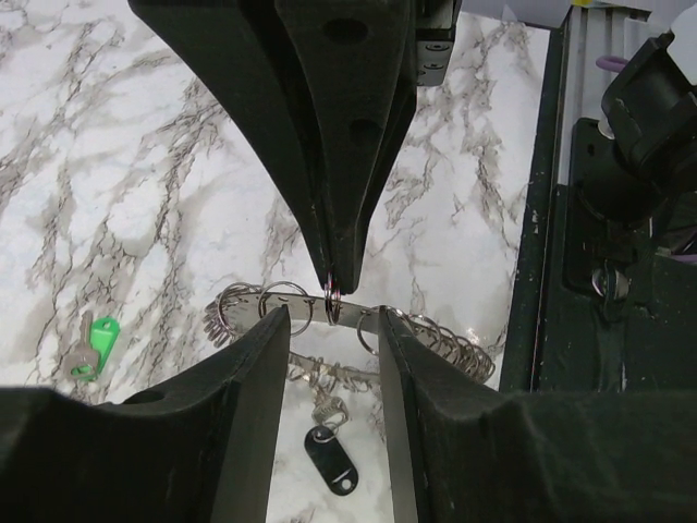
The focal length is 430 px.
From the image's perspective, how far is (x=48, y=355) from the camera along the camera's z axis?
0.317m

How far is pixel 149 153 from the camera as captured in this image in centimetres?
40.7

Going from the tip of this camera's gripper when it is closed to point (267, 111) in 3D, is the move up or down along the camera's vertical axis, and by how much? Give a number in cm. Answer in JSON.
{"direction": "up", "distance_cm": 5.6}

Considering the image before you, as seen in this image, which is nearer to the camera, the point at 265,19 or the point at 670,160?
the point at 265,19

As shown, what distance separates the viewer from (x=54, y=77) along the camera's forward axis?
1.473 feet

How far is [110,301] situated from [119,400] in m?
0.081

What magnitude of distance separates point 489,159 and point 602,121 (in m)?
0.131

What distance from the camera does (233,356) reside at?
0.324ft

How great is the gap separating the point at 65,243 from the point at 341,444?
0.284m

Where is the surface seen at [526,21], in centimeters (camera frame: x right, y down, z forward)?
(23.3, -32.6, 56.1)

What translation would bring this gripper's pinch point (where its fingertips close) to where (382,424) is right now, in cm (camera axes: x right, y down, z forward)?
(2.9, 9.4, 15.4)

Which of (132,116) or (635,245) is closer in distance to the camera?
(635,245)

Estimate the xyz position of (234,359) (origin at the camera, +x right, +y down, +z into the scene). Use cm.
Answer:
(-2.7, 2.1, 9.8)

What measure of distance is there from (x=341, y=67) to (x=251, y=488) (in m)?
0.091

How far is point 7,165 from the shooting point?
0.395 meters

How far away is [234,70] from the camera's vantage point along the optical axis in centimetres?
8.8

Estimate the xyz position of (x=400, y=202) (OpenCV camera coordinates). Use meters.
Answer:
(0.045, -0.059, 0.391)

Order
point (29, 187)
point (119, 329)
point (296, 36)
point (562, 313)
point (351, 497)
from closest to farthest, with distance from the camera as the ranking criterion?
point (296, 36) < point (351, 497) < point (119, 329) < point (562, 313) < point (29, 187)

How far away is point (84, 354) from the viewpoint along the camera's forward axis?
31.5 cm

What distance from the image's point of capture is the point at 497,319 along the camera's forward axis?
34.3 centimetres

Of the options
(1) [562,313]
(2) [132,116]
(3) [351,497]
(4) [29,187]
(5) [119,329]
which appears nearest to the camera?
(3) [351,497]

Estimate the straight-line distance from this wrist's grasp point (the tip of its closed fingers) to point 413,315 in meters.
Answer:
0.194

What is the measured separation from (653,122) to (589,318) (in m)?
0.153

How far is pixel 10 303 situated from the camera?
0.335m

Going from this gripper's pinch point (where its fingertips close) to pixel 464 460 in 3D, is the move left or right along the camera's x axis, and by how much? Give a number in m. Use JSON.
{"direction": "right", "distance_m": 0.020}

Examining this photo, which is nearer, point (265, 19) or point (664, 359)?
point (265, 19)

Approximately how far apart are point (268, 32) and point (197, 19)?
0.013m
